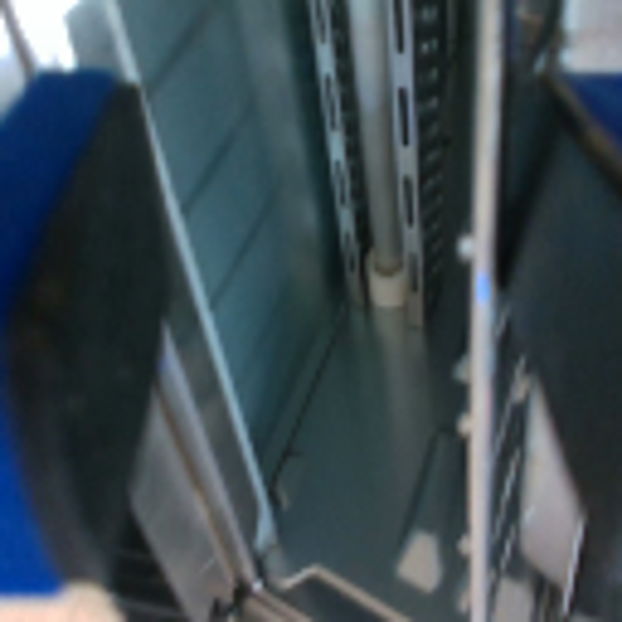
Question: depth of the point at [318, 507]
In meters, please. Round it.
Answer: 0.18 m

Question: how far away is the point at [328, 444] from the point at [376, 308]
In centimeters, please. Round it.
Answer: 4 cm

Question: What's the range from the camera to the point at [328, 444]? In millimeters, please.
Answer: 191 mm

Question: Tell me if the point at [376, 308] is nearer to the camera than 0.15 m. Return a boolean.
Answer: False

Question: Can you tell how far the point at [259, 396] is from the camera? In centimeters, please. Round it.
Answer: 18 cm

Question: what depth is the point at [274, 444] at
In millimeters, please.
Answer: 188 mm

